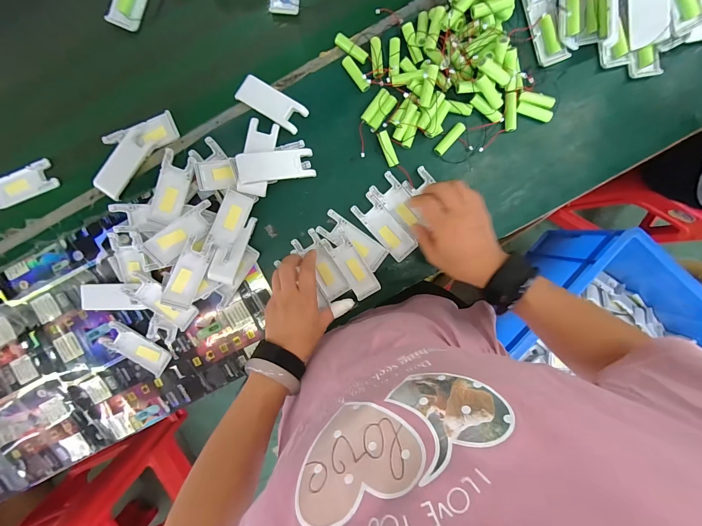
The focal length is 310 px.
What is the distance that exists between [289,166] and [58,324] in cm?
43.4

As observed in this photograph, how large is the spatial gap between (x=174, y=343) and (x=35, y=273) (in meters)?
0.231

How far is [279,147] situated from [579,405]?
42.6cm

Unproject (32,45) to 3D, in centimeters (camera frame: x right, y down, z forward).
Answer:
(-59.5, -40.5, 58.7)

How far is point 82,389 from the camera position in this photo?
0.501 meters

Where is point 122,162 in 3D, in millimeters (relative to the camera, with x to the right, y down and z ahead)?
(-329, -145, 452)

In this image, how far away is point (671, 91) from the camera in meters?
0.456

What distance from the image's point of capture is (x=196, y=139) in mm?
452

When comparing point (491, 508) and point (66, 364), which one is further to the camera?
point (66, 364)

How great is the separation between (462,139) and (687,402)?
1.210 feet

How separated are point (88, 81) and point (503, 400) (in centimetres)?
92.6

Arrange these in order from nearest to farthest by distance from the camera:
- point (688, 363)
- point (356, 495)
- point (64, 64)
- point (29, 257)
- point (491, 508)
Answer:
point (491, 508) < point (356, 495) < point (688, 363) < point (29, 257) < point (64, 64)

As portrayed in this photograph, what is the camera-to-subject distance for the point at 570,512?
0.137 meters

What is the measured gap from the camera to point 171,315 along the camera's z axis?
0.465m

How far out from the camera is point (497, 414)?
17.9cm

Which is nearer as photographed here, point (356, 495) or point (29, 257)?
point (356, 495)

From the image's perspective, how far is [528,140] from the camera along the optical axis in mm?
456

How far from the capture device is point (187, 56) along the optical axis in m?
0.471

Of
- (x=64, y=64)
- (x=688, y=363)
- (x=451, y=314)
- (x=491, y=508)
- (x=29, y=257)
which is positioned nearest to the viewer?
(x=491, y=508)

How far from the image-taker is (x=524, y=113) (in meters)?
0.444

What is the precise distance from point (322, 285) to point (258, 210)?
14.8 cm

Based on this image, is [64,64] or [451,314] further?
[64,64]

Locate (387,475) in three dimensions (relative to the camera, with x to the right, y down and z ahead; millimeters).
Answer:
(20, 120, 178)
